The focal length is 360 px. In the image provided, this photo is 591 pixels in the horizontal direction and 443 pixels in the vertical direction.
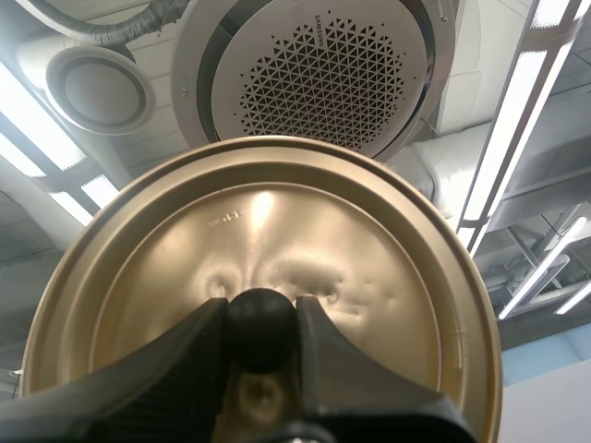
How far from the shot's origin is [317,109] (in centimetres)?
131.2

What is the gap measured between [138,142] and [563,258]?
4.187 m

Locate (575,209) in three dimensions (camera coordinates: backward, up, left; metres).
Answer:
(-3.045, 0.090, -2.345)

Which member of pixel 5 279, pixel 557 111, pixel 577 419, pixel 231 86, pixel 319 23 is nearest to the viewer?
pixel 577 419

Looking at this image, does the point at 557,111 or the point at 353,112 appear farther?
the point at 557,111

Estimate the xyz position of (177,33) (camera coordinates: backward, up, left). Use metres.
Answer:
(-1.014, 0.533, 0.354)

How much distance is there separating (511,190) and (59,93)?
92.67 inches

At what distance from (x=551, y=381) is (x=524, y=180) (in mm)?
1920

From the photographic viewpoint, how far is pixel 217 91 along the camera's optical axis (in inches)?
45.42

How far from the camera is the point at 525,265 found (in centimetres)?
404.7

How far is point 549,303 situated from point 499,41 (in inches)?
153.83

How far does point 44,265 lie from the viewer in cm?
252.1

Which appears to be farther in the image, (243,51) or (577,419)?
(243,51)

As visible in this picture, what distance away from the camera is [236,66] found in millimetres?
1100

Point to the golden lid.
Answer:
[268, 231]

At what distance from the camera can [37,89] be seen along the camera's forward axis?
1.251 m

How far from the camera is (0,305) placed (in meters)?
2.377

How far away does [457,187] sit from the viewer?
6.902 feet
